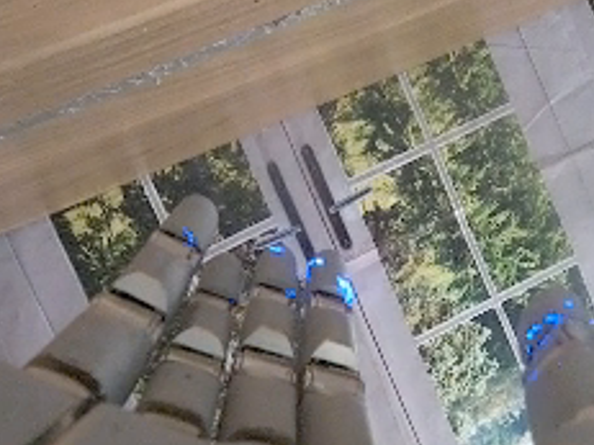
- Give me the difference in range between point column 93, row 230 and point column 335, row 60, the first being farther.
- By about 116 millimetres.
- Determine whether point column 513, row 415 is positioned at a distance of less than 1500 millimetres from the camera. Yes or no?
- yes
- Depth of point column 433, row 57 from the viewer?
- The depth is 719 millimetres.
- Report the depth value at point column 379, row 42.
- It's 584 millimetres away.
